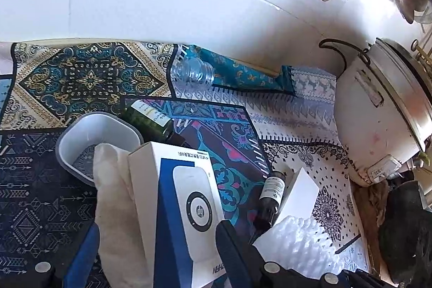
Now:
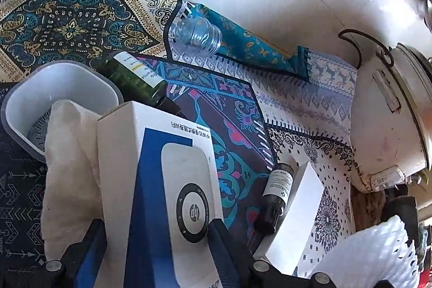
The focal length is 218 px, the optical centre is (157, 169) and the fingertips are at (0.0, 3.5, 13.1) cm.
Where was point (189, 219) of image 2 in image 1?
[196, 215]
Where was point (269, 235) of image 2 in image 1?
[267, 230]
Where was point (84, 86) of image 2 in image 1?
[113, 131]
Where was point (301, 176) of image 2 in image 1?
[295, 179]
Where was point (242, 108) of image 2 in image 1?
[238, 130]
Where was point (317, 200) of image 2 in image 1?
[313, 199]
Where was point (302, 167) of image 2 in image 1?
[296, 172]
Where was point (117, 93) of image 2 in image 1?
[138, 134]
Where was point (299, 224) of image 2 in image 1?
[296, 220]
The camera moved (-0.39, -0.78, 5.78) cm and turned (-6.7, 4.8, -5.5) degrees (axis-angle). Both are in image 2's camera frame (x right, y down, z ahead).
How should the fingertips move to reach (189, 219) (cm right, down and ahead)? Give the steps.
Match in image 1: (196, 215)
Lens distortion: small
Corrected for the turn = (196, 215) rotated by (6.7, -4.8, 5.5) degrees = (174, 191)
Disparity in y = 191 - 219 = -28 px
Pixels from centre = 191 - 169 = 22 px
Depth = (focal length * move down - pixels from centre * move ahead) / disparity = (218 * (-0.78) - 22 * 5.78) / (-28) = (-170.04 - 127.16) / (-28) = -297.2 / (-28) = 10.6 cm
Right of the camera = (x - centre x) * depth / focal length = (189 - 157) * 10.6 / 218 = 1.6 cm
Down from the camera = (y - centre y) * depth / focal length = (219 - 169) * 10.6 / 218 = 2.4 cm
From the fingertips = (right, down, depth) - fingertips = (1.6, 2.4, 10.6) - (0.0, 3.5, 13.1) = (1.6, -1.1, -2.5) cm
Is that point where the fingertips would close? maybe
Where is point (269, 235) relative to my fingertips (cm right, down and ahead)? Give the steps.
Match in image 1: (267, 230)
Lens distortion: large, but it mostly cancels out here
Corrected for the turn = (267, 230) rotated by (6.7, -4.8, 5.5) degrees = (238, 210)
Disparity in x = 238 - 269 = -31 px
Pixels from centre = 238 - 157 = 81 px
Depth = (focal length * move right - pixels from centre * move ahead) / disparity = (218 * (-0.39) - 81 * 5.78) / (-31) = (-85.02 - 468.18) / (-31) = -553.2 / (-31) = 17.8 cm
Right of the camera ≈ 10.4 cm
Down from the camera ≈ 6.1 cm
From the fingertips = (right, down, depth) - fingertips = (10.4, 6.1, 17.8) - (0.0, 3.5, 13.1) = (10.4, 2.6, 4.7) cm
Is that point where the fingertips would close? no
